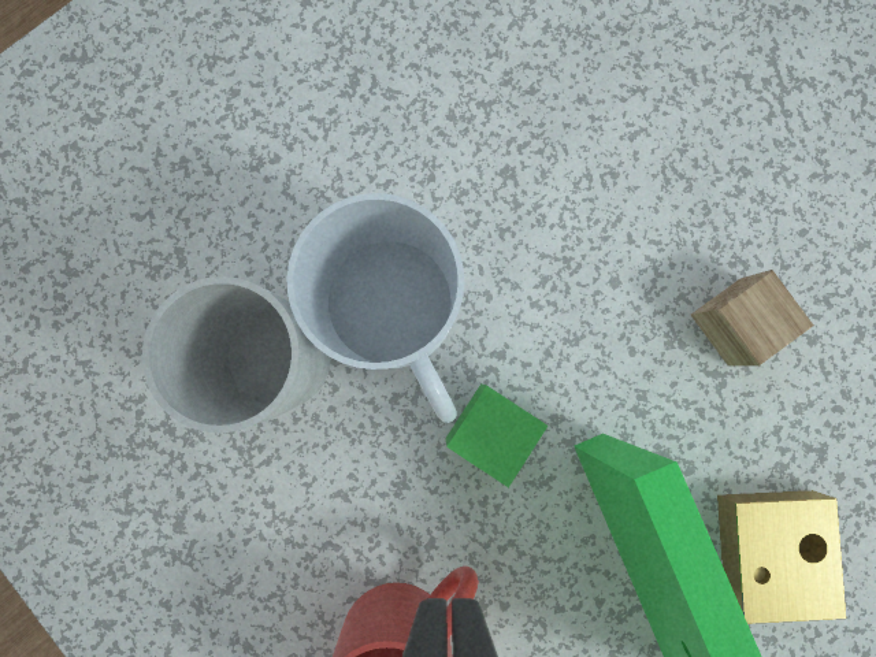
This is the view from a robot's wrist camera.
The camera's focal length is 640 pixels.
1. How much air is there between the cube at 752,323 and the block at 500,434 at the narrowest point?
0.117 m.
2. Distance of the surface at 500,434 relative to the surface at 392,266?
0.123 m.
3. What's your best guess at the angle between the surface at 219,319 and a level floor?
88°.
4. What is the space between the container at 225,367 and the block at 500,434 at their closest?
0.081 m.
